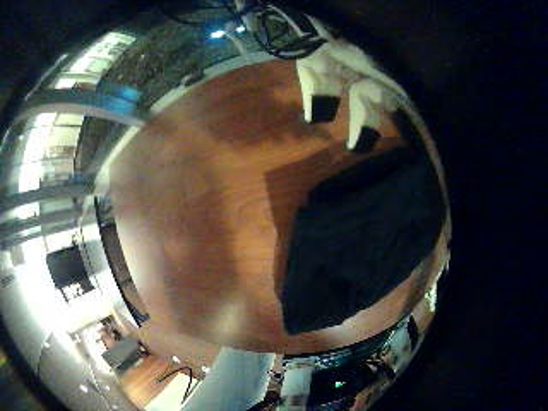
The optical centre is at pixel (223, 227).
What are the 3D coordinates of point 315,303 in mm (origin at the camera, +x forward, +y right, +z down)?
(125, 119, 97)

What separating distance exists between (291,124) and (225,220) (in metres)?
0.173

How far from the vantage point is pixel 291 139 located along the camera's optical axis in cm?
13.7

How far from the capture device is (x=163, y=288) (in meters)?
0.302

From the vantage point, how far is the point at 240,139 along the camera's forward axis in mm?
164

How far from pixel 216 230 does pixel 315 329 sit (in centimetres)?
21.7

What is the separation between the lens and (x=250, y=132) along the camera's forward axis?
0.512 ft

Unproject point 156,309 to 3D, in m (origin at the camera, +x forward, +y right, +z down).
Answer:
(0.351, -0.220, 0.270)

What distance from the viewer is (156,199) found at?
9.85 inches

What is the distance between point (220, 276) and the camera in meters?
0.221

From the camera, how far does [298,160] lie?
140 mm

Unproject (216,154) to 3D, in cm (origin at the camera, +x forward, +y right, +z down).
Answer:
(18.2, -1.0, -11.4)

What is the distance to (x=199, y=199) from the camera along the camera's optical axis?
8.22 inches

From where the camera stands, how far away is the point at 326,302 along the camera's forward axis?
4.65 inches

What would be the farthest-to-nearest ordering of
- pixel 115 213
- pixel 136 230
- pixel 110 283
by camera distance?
pixel 110 283 > pixel 115 213 > pixel 136 230

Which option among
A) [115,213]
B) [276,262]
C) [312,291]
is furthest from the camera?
[115,213]

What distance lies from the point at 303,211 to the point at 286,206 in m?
0.051

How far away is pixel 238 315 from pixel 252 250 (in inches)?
5.73

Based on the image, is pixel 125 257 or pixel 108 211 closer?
pixel 125 257

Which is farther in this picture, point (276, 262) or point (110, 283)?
point (110, 283)

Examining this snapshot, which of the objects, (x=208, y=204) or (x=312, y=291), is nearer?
(x=312, y=291)

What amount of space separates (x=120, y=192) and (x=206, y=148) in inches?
12.09

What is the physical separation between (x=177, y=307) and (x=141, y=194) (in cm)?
30.3
